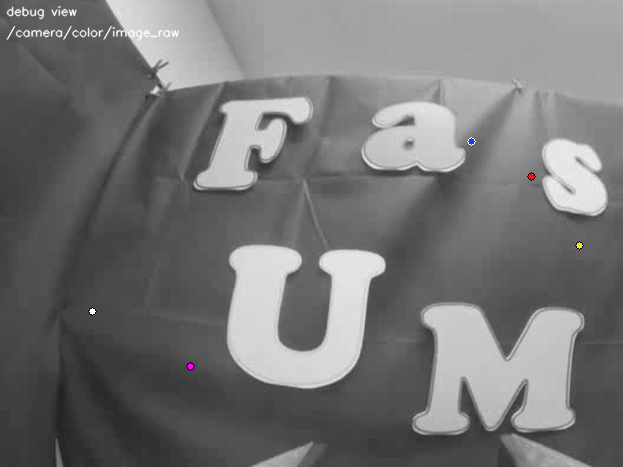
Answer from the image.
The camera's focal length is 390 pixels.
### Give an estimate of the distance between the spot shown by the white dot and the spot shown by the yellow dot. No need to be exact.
122 cm

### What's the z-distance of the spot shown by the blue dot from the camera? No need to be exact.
87 cm

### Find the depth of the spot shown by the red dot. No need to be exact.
78 cm

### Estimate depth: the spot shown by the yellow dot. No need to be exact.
69 cm

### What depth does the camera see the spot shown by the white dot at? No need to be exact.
87 cm

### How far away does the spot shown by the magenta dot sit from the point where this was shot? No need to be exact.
77 cm

